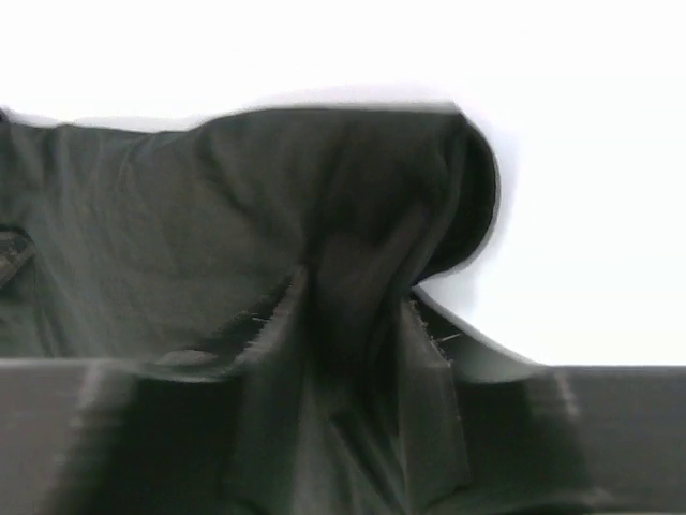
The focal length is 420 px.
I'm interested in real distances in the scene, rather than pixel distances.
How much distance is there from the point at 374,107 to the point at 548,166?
0.175 feet

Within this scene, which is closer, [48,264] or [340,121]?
[340,121]

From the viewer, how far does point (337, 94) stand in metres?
0.131

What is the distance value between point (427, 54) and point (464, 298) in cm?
7.6

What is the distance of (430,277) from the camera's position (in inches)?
5.34

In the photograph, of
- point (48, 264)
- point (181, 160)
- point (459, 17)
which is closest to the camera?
point (459, 17)

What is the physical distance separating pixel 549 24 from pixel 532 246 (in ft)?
0.194

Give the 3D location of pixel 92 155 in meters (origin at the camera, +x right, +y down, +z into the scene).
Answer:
(-0.105, -0.043, 0.171)

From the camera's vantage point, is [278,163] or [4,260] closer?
[278,163]

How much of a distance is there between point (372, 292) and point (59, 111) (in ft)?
0.529

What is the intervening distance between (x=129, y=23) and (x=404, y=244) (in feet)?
0.425

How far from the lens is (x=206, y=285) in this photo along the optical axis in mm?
167

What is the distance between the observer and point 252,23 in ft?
0.439

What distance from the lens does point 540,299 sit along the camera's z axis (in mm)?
129

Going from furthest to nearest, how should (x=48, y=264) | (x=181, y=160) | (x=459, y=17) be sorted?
(x=48, y=264) → (x=181, y=160) → (x=459, y=17)

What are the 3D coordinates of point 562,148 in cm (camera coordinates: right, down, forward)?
(5.8, -3.0, 11.3)

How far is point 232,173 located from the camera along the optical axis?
143mm

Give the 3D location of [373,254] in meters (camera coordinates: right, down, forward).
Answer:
(0.008, -0.002, 0.127)

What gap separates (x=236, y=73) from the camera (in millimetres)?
142

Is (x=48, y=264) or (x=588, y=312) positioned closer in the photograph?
(x=588, y=312)

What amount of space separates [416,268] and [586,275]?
5.0 cm

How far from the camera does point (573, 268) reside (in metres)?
0.122

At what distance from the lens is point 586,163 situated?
0.368 ft
